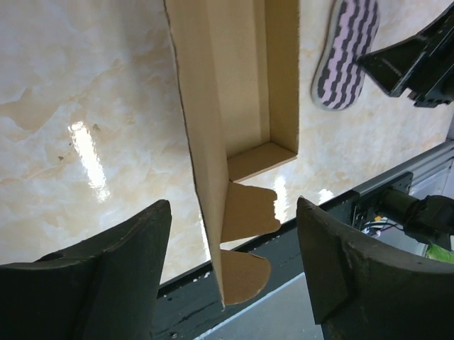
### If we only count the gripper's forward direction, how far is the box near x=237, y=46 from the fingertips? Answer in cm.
approximately 20.6cm

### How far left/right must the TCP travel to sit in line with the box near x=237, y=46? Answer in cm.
right 0.4cm

